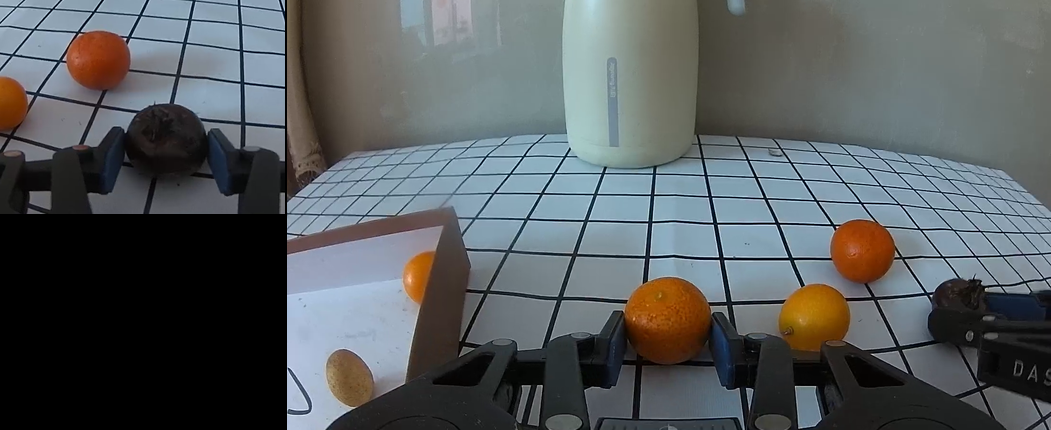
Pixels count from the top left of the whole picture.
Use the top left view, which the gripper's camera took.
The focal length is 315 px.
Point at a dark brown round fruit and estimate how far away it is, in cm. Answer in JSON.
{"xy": [166, 139], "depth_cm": 13.0}
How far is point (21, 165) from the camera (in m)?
0.082
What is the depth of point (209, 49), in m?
0.259
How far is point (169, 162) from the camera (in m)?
0.128
